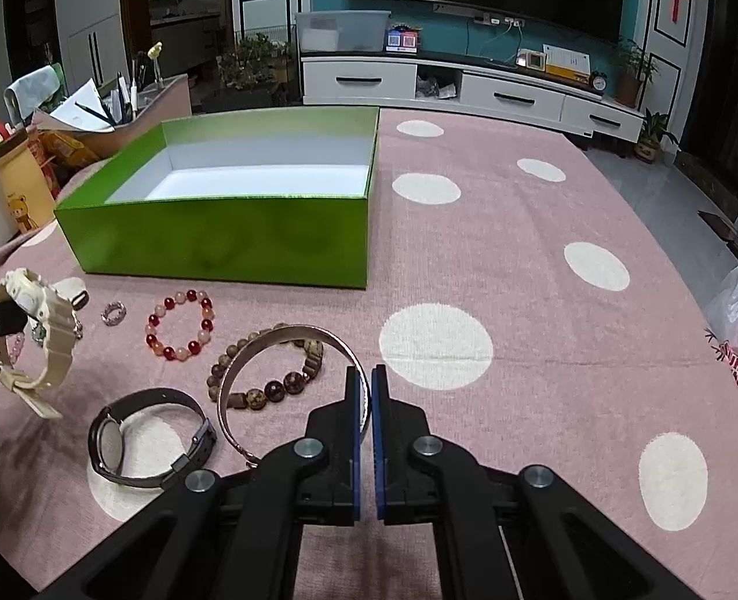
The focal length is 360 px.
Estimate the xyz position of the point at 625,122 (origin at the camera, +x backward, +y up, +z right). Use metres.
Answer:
(-1.525, 1.045, 1.549)

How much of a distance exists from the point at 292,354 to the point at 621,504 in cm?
22.0

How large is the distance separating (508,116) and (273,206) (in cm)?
190.6

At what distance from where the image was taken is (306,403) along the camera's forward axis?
0.192 meters

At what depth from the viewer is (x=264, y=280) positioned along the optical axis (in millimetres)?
254

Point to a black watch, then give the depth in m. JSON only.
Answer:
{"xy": [141, 442], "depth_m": 0.164}

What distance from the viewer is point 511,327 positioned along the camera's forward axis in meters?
0.231

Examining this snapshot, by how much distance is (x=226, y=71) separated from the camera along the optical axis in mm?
1613

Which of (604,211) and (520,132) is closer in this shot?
(604,211)

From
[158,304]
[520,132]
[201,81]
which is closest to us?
[158,304]

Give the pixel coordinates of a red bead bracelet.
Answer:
(182, 326)

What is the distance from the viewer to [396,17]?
1.560 metres

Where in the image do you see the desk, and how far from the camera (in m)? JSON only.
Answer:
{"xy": [489, 268], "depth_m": 0.274}

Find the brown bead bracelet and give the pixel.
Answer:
(269, 378)

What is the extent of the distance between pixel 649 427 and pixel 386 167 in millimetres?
368

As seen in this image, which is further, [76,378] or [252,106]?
[252,106]

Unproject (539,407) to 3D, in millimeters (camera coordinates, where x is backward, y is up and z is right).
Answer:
(-188, -64, 100)

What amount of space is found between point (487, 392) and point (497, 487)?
132 mm

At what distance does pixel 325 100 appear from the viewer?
1691 mm

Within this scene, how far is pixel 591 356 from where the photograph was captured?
0.212 metres

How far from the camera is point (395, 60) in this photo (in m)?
1.503
